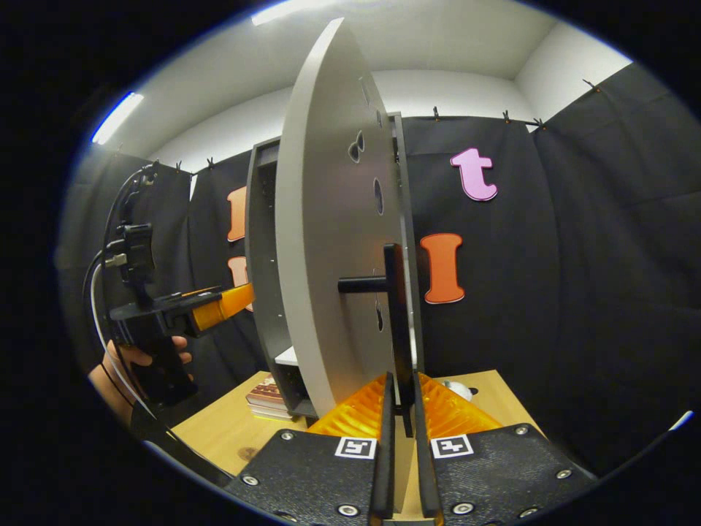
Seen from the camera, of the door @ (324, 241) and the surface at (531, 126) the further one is the surface at (531, 126).
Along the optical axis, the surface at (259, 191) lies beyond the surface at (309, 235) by 48 cm.
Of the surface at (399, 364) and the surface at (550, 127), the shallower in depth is the surface at (399, 364).
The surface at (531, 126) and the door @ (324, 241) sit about 128 cm from each other.
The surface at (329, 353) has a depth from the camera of 12 cm.
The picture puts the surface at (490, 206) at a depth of 74 cm.
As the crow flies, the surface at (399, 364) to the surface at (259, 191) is 62 cm.
